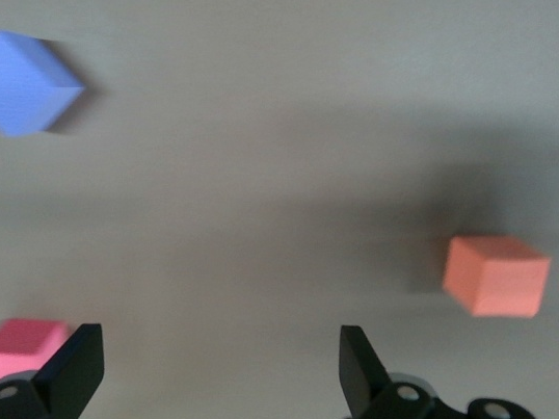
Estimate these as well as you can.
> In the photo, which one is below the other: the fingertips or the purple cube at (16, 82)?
the fingertips
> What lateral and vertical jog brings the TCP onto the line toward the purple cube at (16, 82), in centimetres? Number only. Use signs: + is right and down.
[-17.4, -13.9]
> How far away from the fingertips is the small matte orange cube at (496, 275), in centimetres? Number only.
32.5
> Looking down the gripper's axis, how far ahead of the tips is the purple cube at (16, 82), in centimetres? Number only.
16.8
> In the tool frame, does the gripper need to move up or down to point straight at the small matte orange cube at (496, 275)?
down
